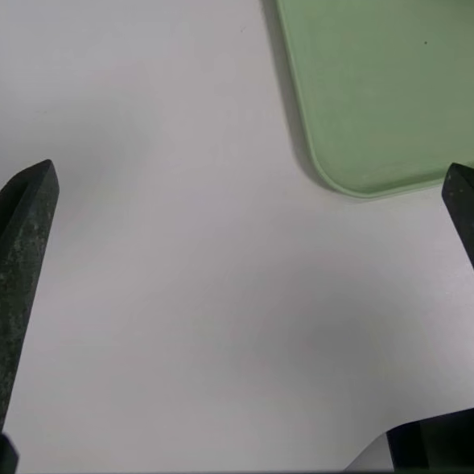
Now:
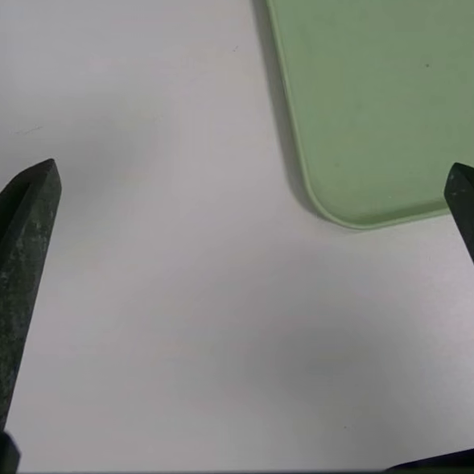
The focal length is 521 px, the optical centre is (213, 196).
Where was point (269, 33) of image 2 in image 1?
[276, 15]
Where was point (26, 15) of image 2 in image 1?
[45, 2]
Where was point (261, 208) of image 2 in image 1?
[271, 181]
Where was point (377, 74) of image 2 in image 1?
[379, 52]
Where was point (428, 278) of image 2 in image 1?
[432, 245]
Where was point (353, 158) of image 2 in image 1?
[358, 132]
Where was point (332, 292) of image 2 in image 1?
[341, 260]
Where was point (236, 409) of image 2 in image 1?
[250, 373]
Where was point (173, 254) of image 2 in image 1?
[188, 226]
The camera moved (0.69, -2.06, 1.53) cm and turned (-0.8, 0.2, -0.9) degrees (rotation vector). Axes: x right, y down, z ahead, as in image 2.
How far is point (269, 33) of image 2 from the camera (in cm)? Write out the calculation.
In image 1: (276, 15)
Lens distortion: small
With the camera's turn undone = (276, 15) rotated by (0.8, -0.2, 0.9) degrees = (277, 8)
Disparity in y = 8 - 33 = -25 px
Pixels from centre = 8 - 196 = -188 px
Depth = (focal length * move down - pixels from centre * move ahead) / disparity = (521 * (-2.06) - (-188) * 1.53) / (-25) = (-1073.26 - (-287.64)) / (-25) = -785.62 / (-25) = 31.4 cm
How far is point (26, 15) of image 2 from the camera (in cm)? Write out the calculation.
In image 1: (45, 2)
Lens distortion: small
With the camera's turn undone = (45, 2) rotated by (0.8, -0.2, 0.9) degrees = (45, -9)
Disparity in y = -9 - 15 = -24 px
Pixels from centre = -9 - 196 = -205 px
Depth = (focal length * move down - pixels from centre * move ahead) / disparity = (521 * (-2.06) - (-205) * 1.53) / (-24) = (-1073.26 - (-313.65)) / (-24) = -759.61 / (-24) = 31.7 cm
